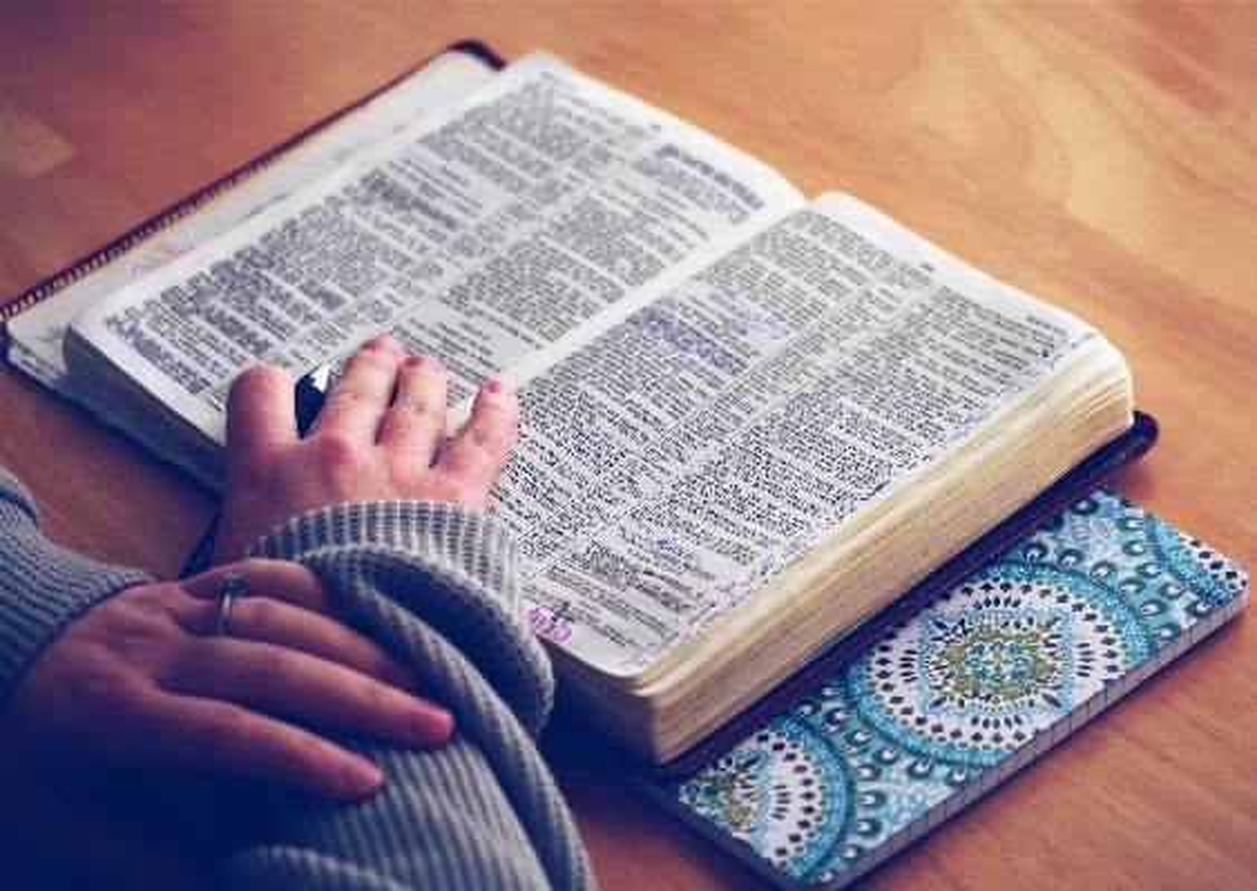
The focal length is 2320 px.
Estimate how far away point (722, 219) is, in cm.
78.7
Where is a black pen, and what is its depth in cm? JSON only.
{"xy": [304, 427], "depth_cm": 71.5}
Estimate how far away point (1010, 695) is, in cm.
66.3
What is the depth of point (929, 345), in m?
0.73
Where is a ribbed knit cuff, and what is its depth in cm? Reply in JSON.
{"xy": [429, 586], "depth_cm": 62.9}
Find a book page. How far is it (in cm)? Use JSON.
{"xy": [452, 242], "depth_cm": 79.3}
